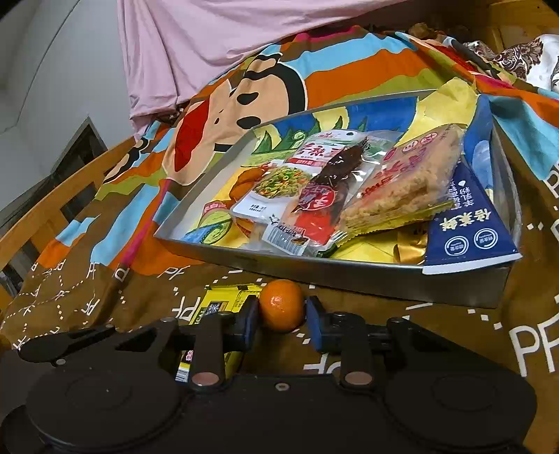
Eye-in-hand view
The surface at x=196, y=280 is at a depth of 0.233m.
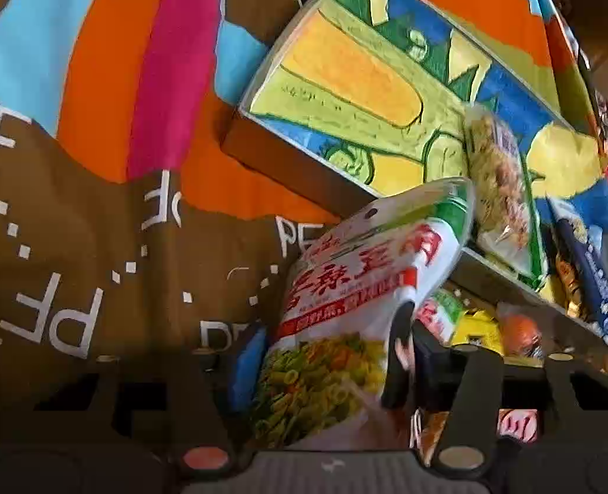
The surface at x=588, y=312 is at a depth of 0.287m.
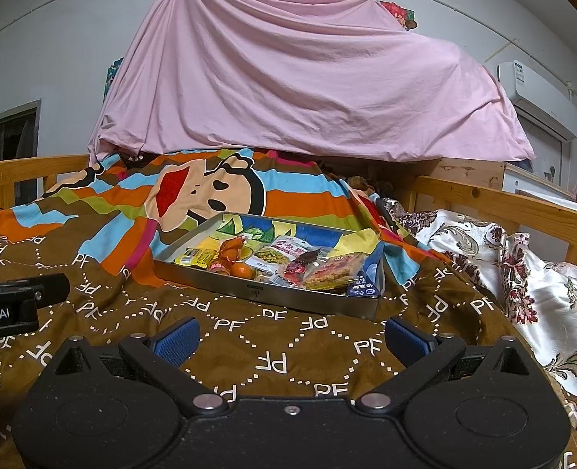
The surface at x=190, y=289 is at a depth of 0.388m.
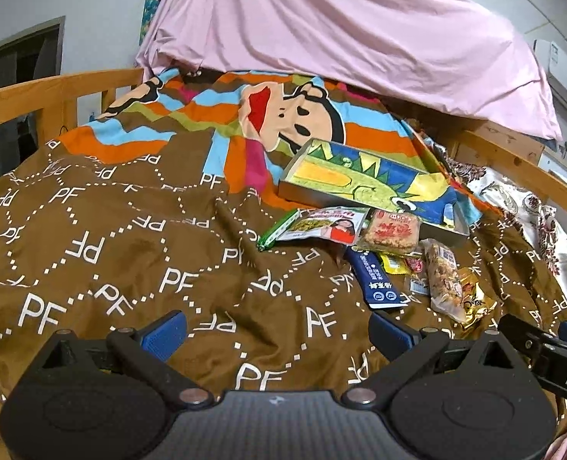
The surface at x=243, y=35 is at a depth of 0.800m.
